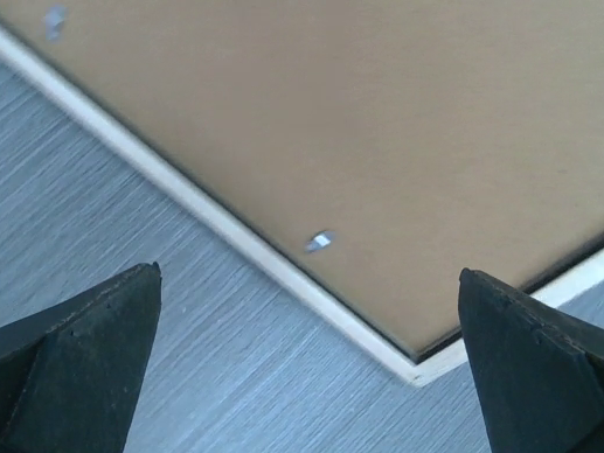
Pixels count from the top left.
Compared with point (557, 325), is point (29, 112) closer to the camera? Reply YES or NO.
NO
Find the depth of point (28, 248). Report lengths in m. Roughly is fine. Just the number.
0.30
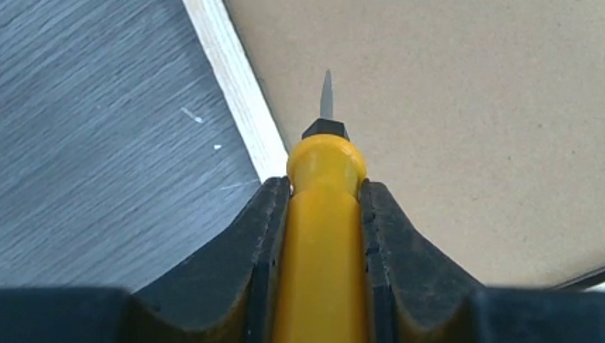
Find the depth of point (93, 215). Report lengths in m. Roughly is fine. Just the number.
0.28
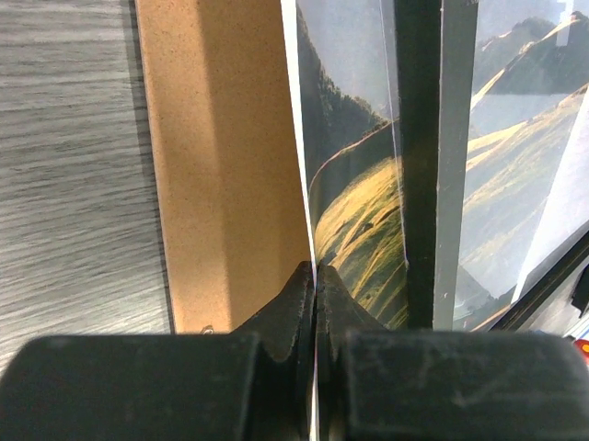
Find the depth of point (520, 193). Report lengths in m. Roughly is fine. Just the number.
0.28
